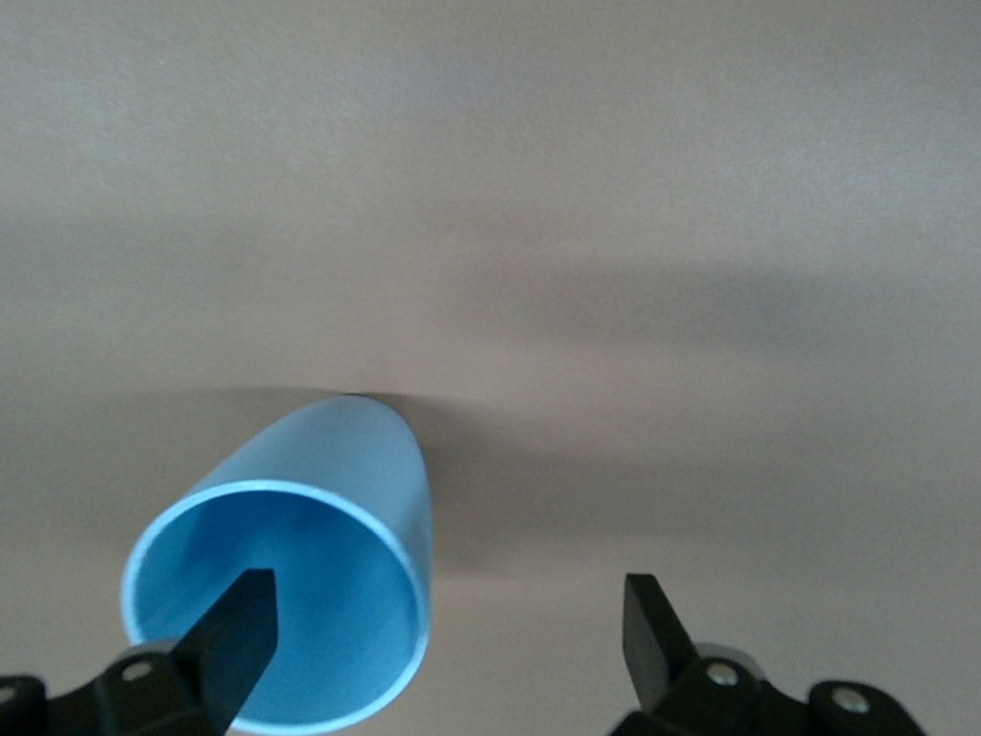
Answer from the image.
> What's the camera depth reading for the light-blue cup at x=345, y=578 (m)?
0.222
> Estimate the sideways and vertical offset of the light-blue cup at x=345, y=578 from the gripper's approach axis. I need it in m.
left 0.045 / down 0.025
